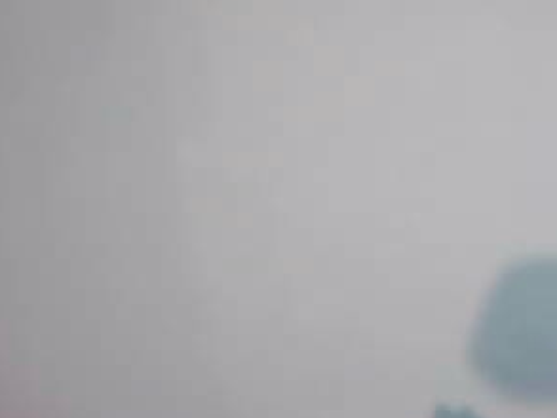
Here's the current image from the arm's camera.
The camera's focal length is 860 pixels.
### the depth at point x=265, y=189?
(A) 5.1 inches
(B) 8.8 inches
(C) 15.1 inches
(B) 8.8 inches

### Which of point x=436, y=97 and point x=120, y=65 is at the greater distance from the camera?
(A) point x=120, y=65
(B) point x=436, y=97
(A) point x=120, y=65

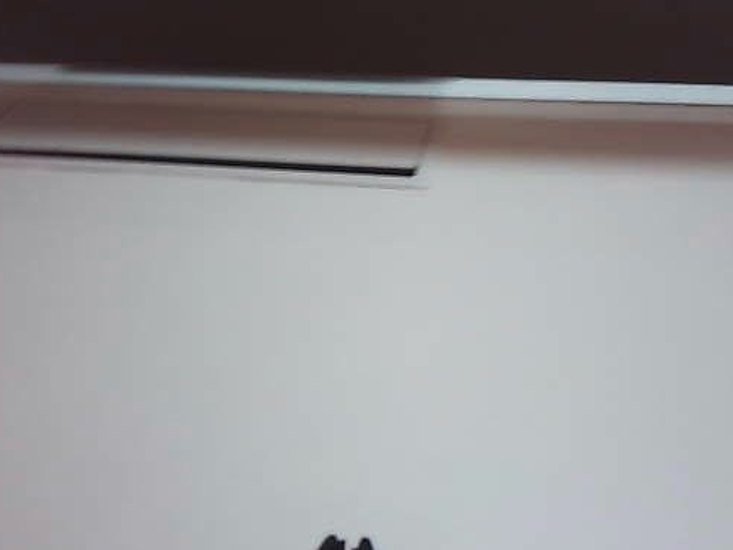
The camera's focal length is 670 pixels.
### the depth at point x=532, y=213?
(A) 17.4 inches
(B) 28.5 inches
(A) 17.4 inches

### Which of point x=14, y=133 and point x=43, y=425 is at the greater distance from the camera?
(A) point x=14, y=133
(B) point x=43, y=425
(A) point x=14, y=133

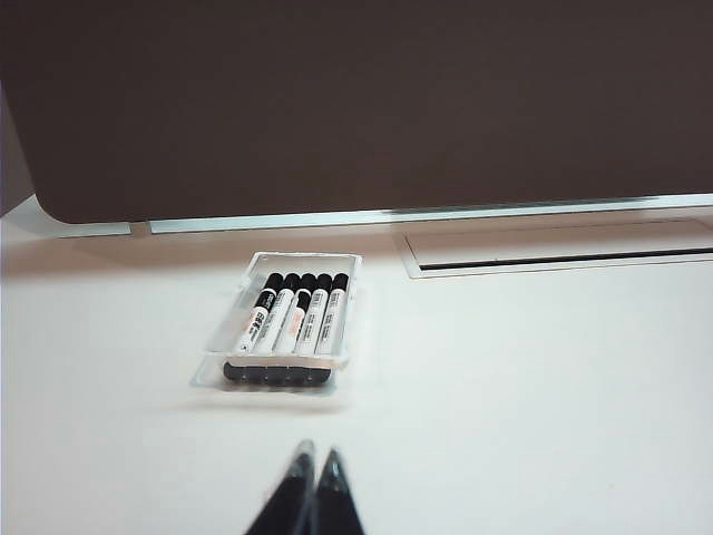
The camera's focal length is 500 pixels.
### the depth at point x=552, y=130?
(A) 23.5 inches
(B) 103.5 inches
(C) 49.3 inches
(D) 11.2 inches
(A) 23.5 inches

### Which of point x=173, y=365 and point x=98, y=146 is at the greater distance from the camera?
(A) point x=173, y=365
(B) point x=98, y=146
(B) point x=98, y=146

